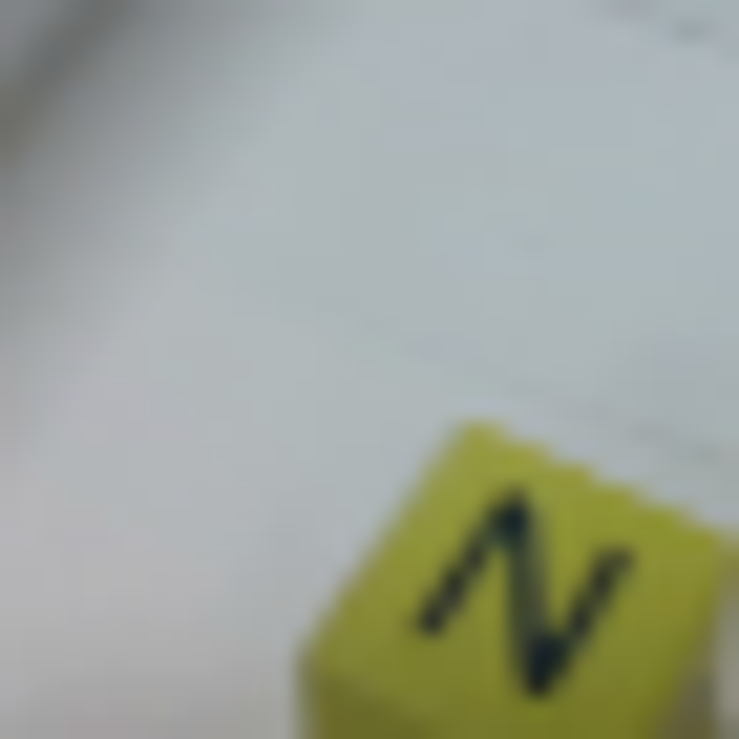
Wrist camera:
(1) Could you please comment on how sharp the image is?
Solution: Blurry and low in detail
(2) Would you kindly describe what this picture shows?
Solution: A yellow block with a dark letter N on its top face sits at the lower right of a pale, greyish-white surface.
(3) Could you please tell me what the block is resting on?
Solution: A pale, greyish-white surface
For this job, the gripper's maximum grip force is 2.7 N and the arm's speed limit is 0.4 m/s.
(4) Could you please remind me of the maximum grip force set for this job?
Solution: The maximum grip force is 2.7 N.
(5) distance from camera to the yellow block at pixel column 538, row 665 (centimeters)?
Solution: 22.2
